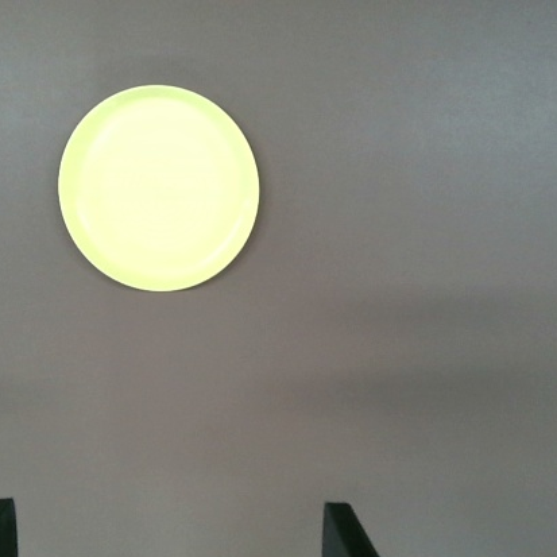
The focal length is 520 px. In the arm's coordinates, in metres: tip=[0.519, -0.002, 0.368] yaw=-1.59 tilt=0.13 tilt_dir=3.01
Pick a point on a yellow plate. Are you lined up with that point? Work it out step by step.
Yellow plate: at (159, 189)
Spot straight below the gripper: (200, 297)
Error right in the picture ≈ -0.037 m
Error up in the picture ≈ 0.105 m
Picture right, in the arm's axes = (cos(yaw), sin(yaw)) = (cos(-1.59), sin(-1.59)) = (-0.019, -1.000)
Picture up, in the arm's axes = (-sin(yaw), cos(yaw)) = (1.000, -0.019)
Move = error right * picture right + error up * picture up = -0.037 * (-0.019, -1.000) + 0.105 * (1.000, -0.019) = (0.106, 0.035) m
Goal = tip + move = (0.519, -0.002) + (0.106, 0.035) = (0.625, 0.033) m
Length of the move = sqrt(0.106^2 + 0.035^2) = 0.112 m
Lined up (within 0.02 m)? 0.112 >= 0.02, so no
